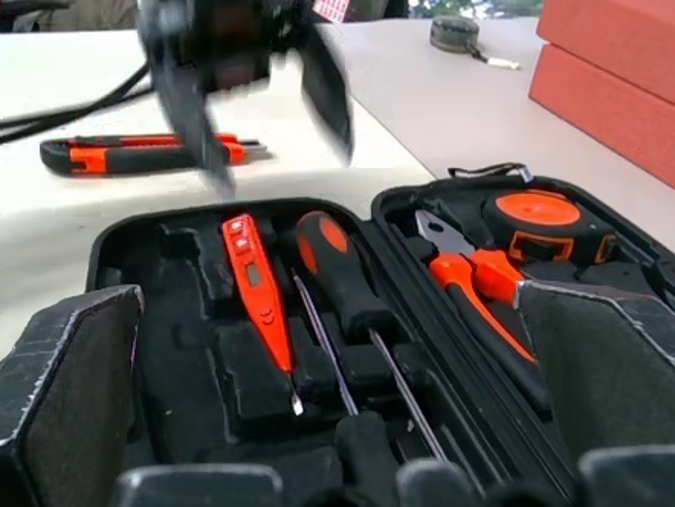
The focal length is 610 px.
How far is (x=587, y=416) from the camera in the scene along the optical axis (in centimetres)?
8.3

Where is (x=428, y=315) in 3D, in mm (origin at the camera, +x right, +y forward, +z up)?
(41, 274, -28)

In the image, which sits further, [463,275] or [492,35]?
[492,35]

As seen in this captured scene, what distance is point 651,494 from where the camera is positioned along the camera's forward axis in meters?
0.048

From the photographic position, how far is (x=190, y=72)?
0.269m

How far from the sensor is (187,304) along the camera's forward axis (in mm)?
285

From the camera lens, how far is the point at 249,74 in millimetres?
298

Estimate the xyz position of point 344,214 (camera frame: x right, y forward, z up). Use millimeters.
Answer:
(3, 333, 21)

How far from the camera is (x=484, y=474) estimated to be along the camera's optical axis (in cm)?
21.3

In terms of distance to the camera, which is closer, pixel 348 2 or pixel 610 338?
pixel 610 338

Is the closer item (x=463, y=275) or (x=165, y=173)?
(x=463, y=275)

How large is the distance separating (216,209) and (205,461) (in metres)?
0.147

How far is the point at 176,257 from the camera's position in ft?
1.030

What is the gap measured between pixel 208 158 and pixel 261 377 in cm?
11.1

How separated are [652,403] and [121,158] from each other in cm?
38.3

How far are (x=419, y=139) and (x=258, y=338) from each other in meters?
0.303

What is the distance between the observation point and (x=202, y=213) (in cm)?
31.8

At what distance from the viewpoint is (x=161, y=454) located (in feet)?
0.687

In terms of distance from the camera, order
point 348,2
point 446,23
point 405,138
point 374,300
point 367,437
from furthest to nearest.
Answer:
point 348,2 > point 446,23 > point 405,138 > point 374,300 > point 367,437

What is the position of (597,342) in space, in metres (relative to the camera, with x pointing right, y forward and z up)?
(0.033, 0.079, -0.012)

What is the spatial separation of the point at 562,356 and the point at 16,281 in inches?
11.36

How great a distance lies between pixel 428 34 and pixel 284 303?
57.9 centimetres

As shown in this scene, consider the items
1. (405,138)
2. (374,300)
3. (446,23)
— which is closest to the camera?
(374,300)
